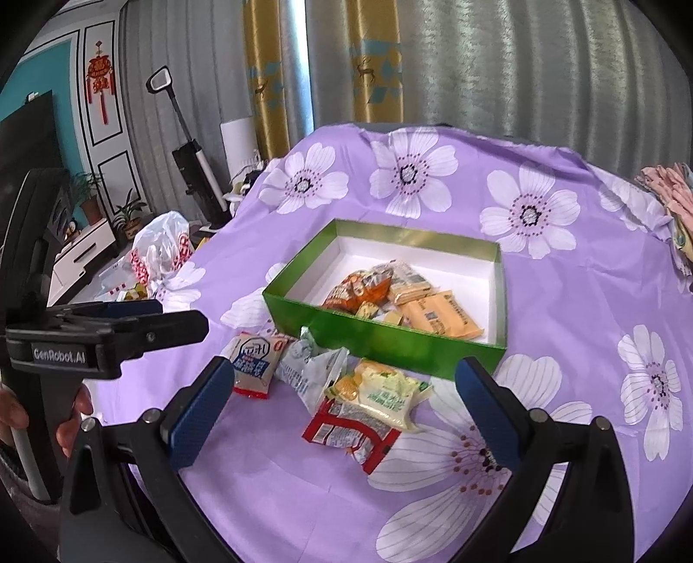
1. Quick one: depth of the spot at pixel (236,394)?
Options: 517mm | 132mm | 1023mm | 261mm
261mm
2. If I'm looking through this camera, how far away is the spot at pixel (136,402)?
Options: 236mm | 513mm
236mm
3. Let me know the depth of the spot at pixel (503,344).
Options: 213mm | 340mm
213mm
